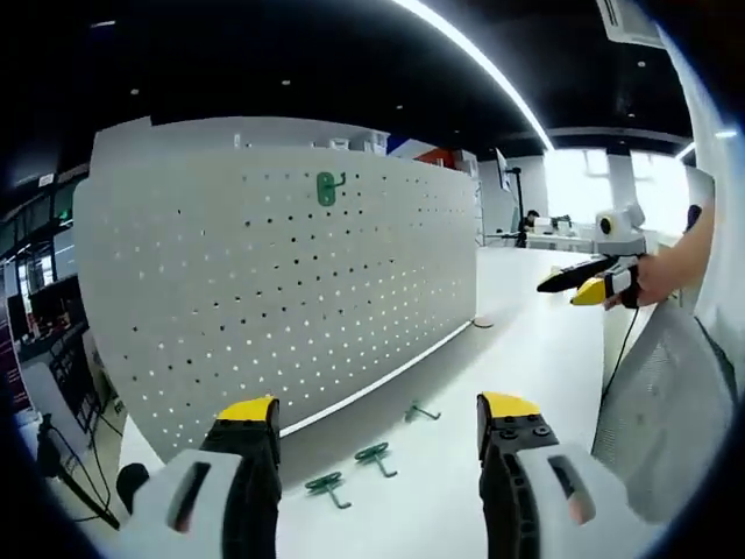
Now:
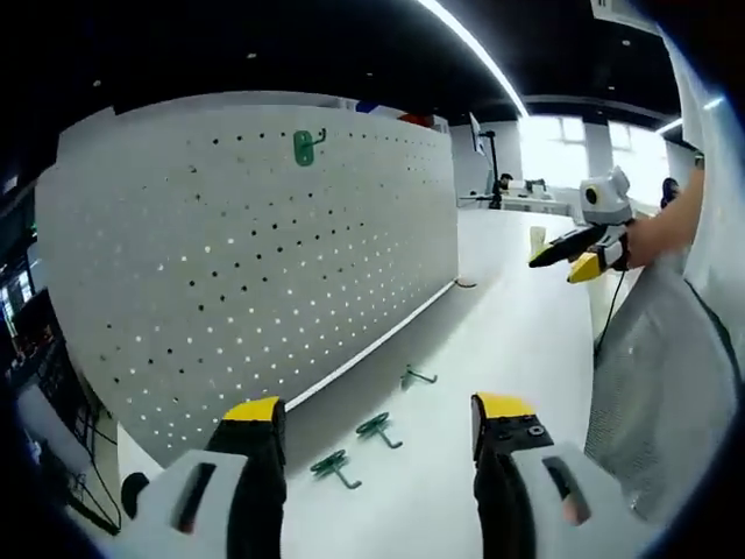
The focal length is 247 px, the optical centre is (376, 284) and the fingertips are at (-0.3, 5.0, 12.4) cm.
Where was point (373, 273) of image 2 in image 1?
[387, 310]
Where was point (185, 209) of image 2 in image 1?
[213, 238]
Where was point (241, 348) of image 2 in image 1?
[256, 368]
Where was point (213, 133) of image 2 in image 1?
[243, 170]
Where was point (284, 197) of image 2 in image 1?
[306, 235]
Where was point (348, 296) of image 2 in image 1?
[362, 331]
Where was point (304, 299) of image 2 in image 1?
[319, 331]
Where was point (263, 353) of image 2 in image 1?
[276, 375]
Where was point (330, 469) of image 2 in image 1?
[324, 489]
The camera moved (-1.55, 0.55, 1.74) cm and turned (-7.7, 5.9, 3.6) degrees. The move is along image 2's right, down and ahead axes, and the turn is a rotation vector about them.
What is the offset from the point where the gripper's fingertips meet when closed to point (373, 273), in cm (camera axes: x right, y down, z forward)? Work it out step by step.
In image 1: (387, 310)
Lens distortion: too large to triangulate
Estimated depth: about 37.2 cm
Right of the camera = (x - centre x) * depth / focal length = (373 - 376) * 37.2 / 247 = -0.5 cm
Down from the camera = (y - centre y) * depth / focal length = (273 - 284) * 37.2 / 247 = -1.7 cm
From the fingertips = (right, down, depth) - fingertips = (-0.5, -1.7, 37.2) - (-0.3, 5.0, 12.4) = (-0.2, -6.7, 24.8) cm
If I closed now, would that point be between the fingertips? no
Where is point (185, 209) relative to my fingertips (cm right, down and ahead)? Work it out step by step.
In image 1: (213, 238)
Lens distortion: too large to triangulate
Estimated depth: about 16.6 cm
Right of the camera: about -17.2 cm
Down from the camera: about -6.8 cm
From the fingertips = (right, down, depth) - fingertips = (-17.2, -6.8, 16.6) - (-0.3, 5.0, 12.4) = (-16.9, -11.8, 4.2) cm
If I closed now, would that point be between the fingertips? no
